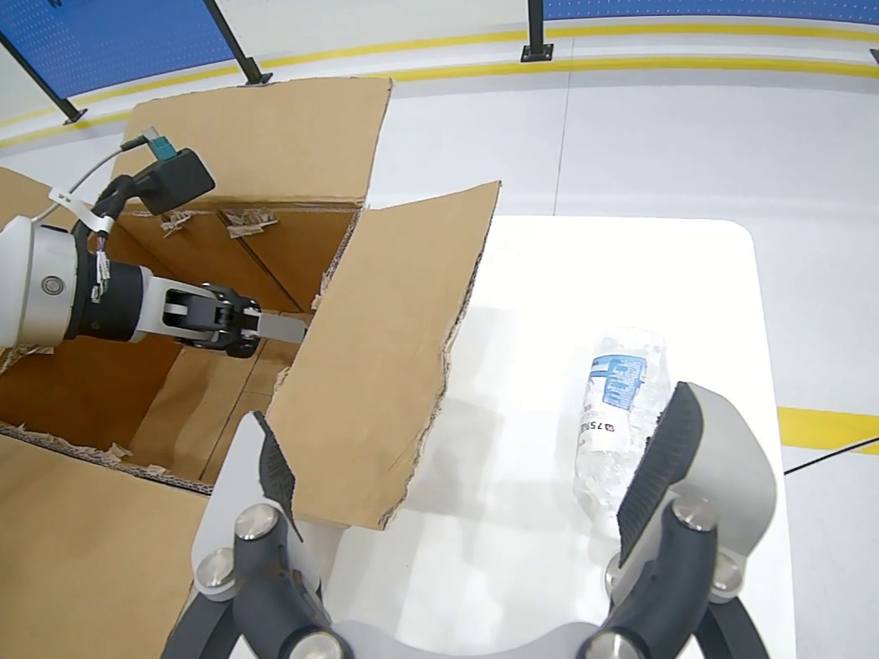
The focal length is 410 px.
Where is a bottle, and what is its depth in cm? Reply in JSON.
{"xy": [626, 393], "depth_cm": 34.2}
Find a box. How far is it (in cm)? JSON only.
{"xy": [374, 286], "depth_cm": 27.2}
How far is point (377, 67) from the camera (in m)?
1.917
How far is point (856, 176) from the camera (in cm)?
128.9
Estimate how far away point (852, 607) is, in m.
0.746
